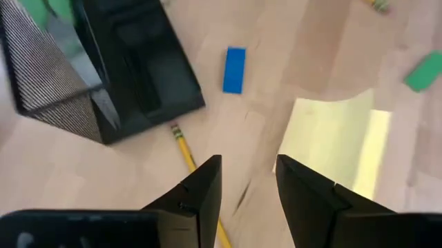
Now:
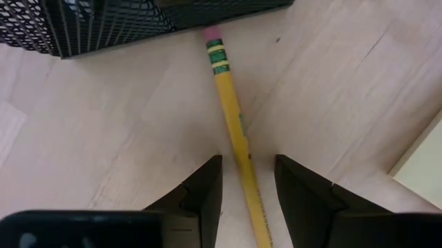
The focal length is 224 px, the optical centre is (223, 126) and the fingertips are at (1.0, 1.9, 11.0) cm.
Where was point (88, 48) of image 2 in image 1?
[117, 138]
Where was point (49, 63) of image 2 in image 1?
[99, 149]
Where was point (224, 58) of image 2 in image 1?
[180, 132]
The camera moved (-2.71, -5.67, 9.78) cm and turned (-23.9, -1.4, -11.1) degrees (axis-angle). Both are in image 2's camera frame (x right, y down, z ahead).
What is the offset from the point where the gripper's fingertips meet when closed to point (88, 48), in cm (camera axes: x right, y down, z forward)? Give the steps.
In image 1: (117, 138)
Lens distortion: small
Corrected for the turn = (117, 138) rotated by (23.9, 1.4, 11.1) degrees = (124, 19)
Parallax in x = 124 - 88 = 36 px
Pixels from centre = 124 - 223 = -99 px
Depth = (focal length · move right - pixels from centre · move ahead) / parallax = (224 · (-2.71) - (-99) · 9.78) / 36 = (-607.04 - (-968.22)) / 36 = 361.18 / 36 = 10.0 cm
Right of the camera = (x - centre x) · depth / focal length = (88 - 223) · 10.0 / 224 = -6.0 cm
Down from the camera = (y - centre y) · depth / focal length = (48 - 126) · 10.0 / 224 = -3.5 cm
From the fingertips = (right, down, depth) - fingertips = (-6.0, -3.5, 10.0) - (1.0, 1.9, 11.0) = (-7.0, -5.4, -1.0) cm
Between the fingers? no
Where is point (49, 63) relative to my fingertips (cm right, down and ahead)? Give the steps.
In image 1: (99, 149)
Lens distortion: small
Corrected for the turn = (99, 149) rotated by (23.9, 1.4, 11.1) degrees = (105, 28)
Parallax in x = 105 - 49 = 56 px
Pixels from centre = 105 - 223 = -118 px
Depth = (focal length · move right - pixels from centre · move ahead) / parallax = (224 · (-2.71) - (-118) · 9.78) / 56 = (-607.04 - (-1154.04)) / 56 = 547 / 56 = 9.8 cm
Right of the camera = (x - centre x) · depth / focal length = (49 - 223) · 9.8 / 224 = -7.6 cm
Down from the camera = (y - centre y) · depth / focal length = (63 - 126) · 9.8 / 224 = -2.8 cm
From the fingertips = (right, down, depth) - fingertips = (-7.6, -2.8, 9.8) - (1.0, 1.9, 11.0) = (-8.6, -4.7, -1.2) cm
Between the fingers? no
